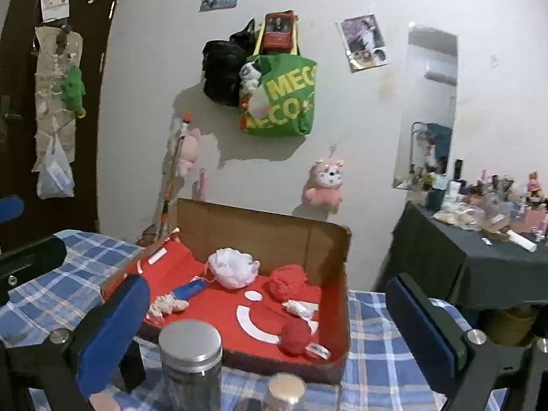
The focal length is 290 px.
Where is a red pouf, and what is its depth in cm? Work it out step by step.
Pixel: (288, 279)
Opposite edges: (273, 271), (299, 292)
Size in the image = sqrt((299 - 273)**2 + (292 - 271)**2) = 33 px
Physical size ~ 6.1 cm
Depth = focal length * physical size / size in the image = 290 * 6.1 / 33 = 53.6 cm
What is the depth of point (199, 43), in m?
1.353
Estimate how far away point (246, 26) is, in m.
1.283
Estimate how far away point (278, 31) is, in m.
1.179
